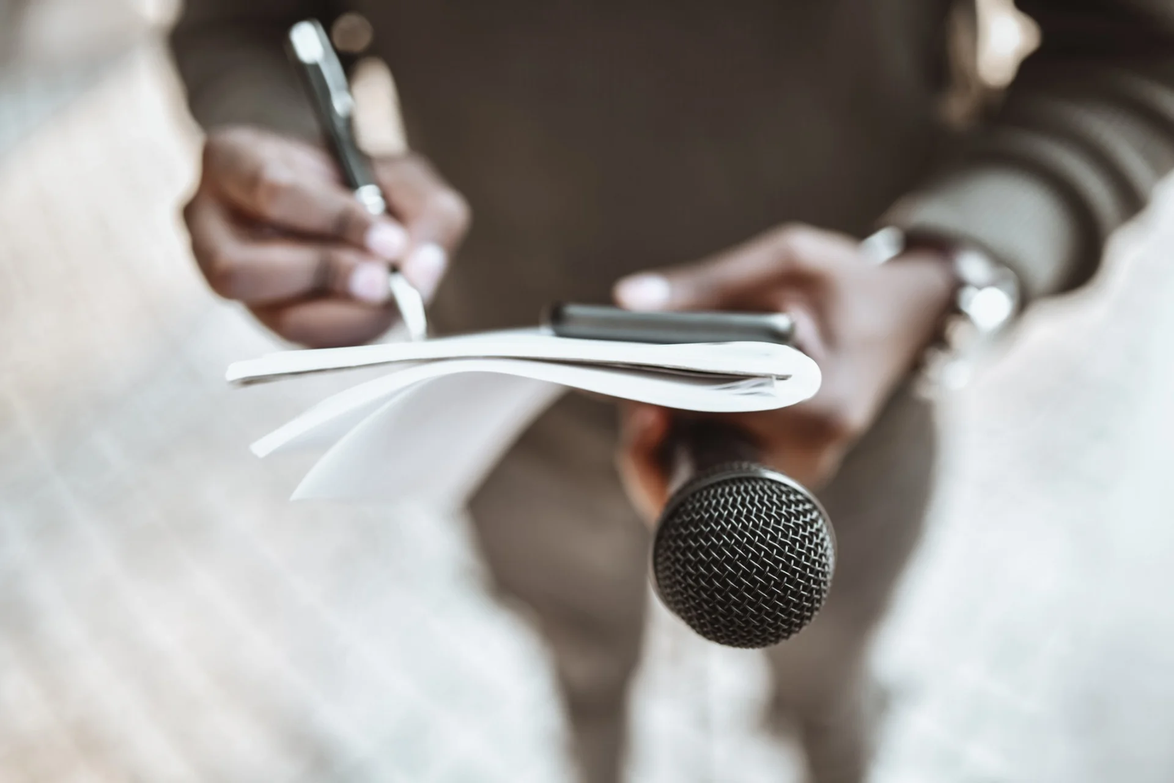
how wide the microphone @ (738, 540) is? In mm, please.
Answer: Approximately 47 millimetres
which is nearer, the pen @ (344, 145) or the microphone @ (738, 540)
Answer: The microphone
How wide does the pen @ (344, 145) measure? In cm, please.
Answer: Approximately 0.9 centimetres
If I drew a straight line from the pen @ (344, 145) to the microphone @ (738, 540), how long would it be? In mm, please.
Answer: Approximately 238 millimetres
